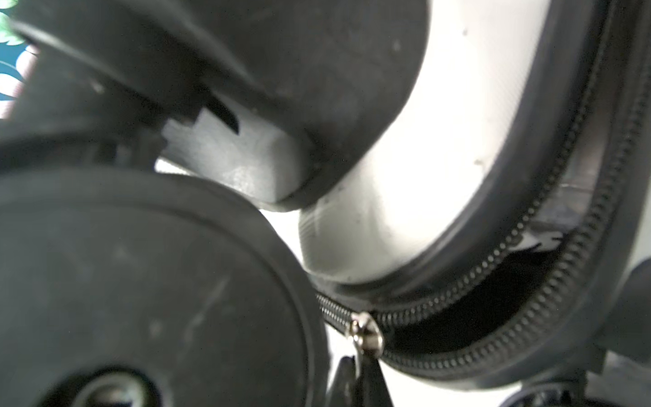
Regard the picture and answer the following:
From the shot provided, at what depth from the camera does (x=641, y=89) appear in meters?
0.063

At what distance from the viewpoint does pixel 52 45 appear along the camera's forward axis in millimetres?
62

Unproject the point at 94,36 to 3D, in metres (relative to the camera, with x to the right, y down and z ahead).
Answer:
(-0.043, -0.029, 0.061)

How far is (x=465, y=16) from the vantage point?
6.8cm

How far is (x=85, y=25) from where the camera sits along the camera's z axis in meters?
0.061

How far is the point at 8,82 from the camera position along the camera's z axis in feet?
1.845

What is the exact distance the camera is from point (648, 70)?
0.062 meters

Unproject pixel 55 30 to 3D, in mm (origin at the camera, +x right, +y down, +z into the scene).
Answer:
(-49, -30, 61)

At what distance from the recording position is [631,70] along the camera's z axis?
0.064 m

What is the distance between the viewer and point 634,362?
0.112m

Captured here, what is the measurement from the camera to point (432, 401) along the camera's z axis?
0.189 meters
